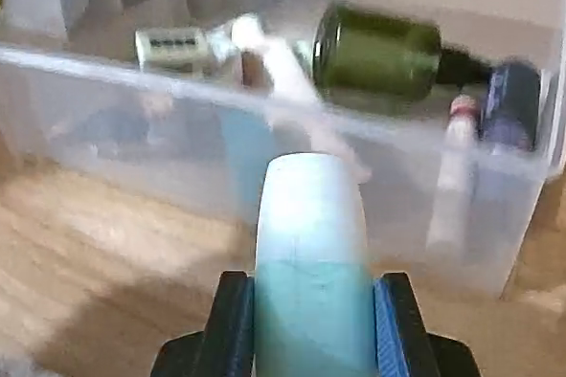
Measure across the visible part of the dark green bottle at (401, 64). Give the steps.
Physical size ≈ 3.8 cm
Edges: (398, 98), (407, 18)
Size in pixels = √((407 - 398)² + (98 - 18)²) = 81 px
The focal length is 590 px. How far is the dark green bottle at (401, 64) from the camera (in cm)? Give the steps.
Distance = focal length × physical size / size in pixels = 590 × 3.8 / 81 = 27.7 cm
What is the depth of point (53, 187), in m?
0.28
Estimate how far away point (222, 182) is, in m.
0.23
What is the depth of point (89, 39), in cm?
31.5
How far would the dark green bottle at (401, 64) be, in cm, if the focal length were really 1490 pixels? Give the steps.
Distance = focal length × physical size / size in pixels = 1490 × 3.8 / 81 = 69.9 cm
